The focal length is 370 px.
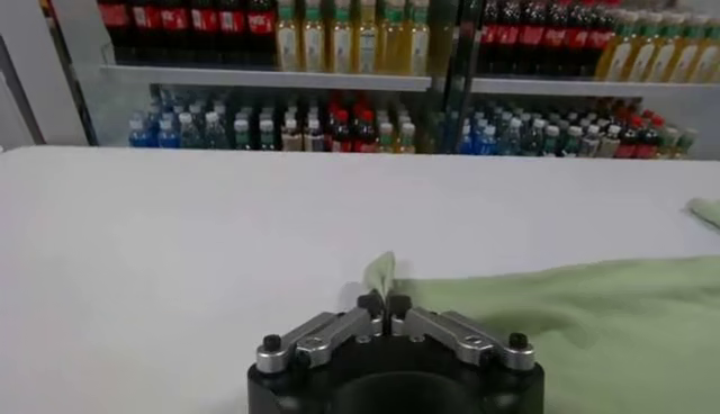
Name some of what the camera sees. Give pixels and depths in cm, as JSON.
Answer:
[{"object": "green cloth", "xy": [381, 272], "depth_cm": 26.0}]

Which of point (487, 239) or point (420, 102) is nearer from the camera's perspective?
point (487, 239)

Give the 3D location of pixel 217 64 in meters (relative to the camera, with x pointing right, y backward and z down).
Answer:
(-0.399, -1.004, -0.398)

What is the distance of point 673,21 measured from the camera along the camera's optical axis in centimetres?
106.7

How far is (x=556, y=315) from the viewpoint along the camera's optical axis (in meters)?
0.245

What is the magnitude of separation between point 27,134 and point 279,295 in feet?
6.714

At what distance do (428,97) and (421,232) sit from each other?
0.879m

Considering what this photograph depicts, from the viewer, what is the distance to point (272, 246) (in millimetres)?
282

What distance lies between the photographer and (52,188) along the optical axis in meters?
0.321

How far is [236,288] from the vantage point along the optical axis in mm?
246

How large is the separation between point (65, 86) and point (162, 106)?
75.8cm

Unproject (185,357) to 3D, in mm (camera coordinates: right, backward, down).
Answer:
(-99, -204, 81)

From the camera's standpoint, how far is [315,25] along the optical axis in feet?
3.238

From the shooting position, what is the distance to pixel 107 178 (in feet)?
1.113

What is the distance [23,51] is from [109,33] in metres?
0.894

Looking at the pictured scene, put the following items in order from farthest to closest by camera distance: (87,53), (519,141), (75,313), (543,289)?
(519,141), (87,53), (543,289), (75,313)

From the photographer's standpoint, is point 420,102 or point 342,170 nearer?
point 342,170

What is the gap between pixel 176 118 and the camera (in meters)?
1.082
